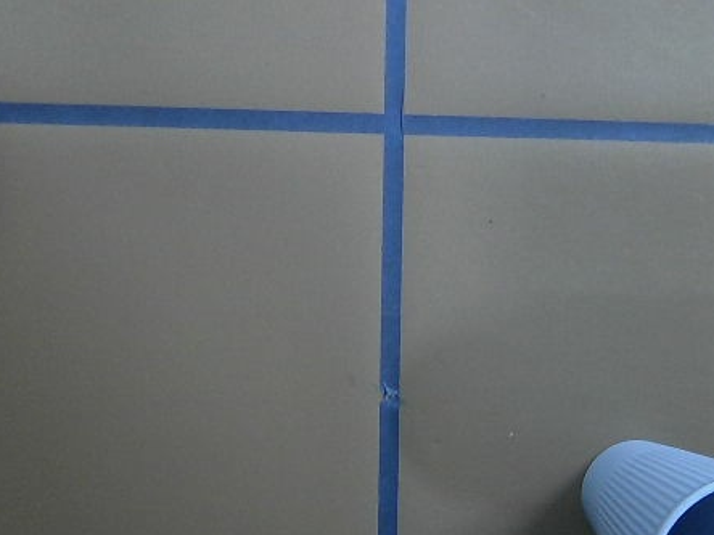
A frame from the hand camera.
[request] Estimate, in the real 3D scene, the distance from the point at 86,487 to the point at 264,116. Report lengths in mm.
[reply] 198 millimetres
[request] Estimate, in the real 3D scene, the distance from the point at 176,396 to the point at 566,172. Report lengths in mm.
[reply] 220 millimetres
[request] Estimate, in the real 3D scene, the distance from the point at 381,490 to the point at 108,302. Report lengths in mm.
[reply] 161 millimetres
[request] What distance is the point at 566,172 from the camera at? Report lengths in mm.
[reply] 370 millimetres
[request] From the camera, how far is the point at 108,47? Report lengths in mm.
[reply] 358 millimetres
